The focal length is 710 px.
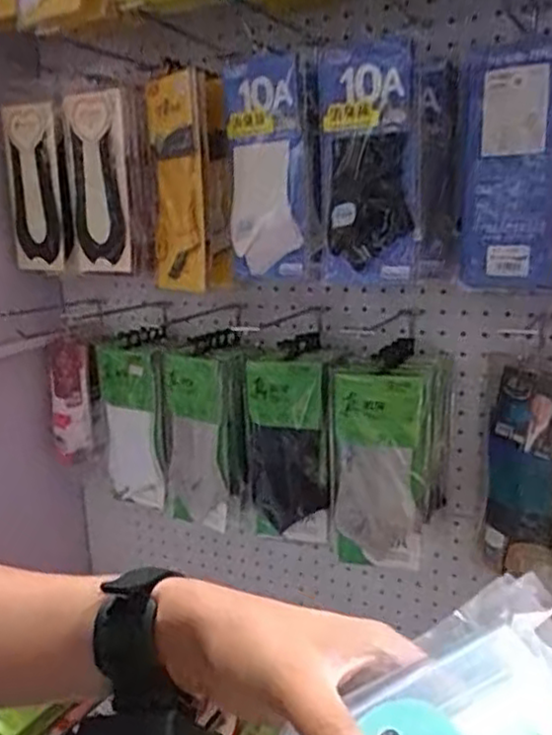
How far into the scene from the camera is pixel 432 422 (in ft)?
2.706

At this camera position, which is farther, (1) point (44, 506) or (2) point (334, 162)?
(1) point (44, 506)

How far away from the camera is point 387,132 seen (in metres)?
0.727

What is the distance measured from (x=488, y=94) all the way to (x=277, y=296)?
1.185 feet

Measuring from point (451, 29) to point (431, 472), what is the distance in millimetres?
492

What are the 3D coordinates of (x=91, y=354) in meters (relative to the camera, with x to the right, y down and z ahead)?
(-0.277, -0.020, 1.061)

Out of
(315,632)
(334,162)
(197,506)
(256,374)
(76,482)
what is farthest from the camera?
(76,482)

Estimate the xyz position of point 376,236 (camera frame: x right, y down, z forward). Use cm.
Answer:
(10.5, -13.7, 75.6)

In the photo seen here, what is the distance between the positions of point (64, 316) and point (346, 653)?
88.8cm

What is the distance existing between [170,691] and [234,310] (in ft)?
2.396

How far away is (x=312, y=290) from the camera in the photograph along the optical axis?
958mm

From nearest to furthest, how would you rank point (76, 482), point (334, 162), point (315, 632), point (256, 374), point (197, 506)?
point (315, 632) < point (334, 162) < point (256, 374) < point (197, 506) < point (76, 482)

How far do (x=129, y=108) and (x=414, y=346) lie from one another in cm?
46.9

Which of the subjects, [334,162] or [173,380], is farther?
[173,380]

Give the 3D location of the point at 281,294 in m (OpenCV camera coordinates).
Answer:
(0.008, -0.100, 0.991)

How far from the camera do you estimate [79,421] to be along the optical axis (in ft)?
3.625

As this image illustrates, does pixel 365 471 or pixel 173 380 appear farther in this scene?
pixel 173 380

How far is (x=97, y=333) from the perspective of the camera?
1.076 meters

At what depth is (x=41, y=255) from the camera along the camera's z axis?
1.050m

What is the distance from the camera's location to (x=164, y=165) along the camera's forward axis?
2.909 ft

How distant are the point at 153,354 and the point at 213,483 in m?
0.196

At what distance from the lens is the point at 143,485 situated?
3.429ft

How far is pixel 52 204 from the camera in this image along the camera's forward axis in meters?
1.019
